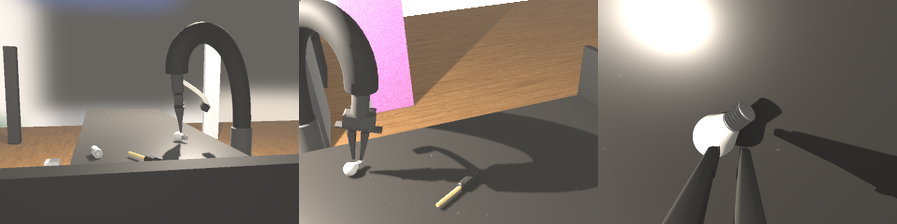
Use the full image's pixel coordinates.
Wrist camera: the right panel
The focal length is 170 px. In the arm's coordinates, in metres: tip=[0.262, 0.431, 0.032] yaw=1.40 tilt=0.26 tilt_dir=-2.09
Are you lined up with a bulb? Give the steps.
Bulb: at (722, 128)
Where the gripper would land: (745, 121)
Gap right in the picture ≈ -0.009 m
Gap up in the picture ≈ 0.008 m (measured in the arm's xy plane; from this camera angle, the point appears below the landing spot)
Picture right, in the arm's axes = (cos(yaw), sin(yaw)) = (cos(1.40), sin(1.40)) = (0.170, 0.985)
Picture up, in the arm's axes = (-sin(yaw), cos(yaw)) = (-0.985, 0.170)
Move = gap right × picture right + gap up × picture up = -0.009 × (0.170, 0.985) + 0.008 × (-0.985, 0.170) = (-0.009, -0.008) m
Target = tip + move = (0.262, 0.431) + (-0.009, -0.008) = (0.253, 0.423) m
Distance to move = √((-0.009)² + (-0.008)²) = 0.012 m
Lined up (within 0.02 m)? 0.012 < 0.02, so yes
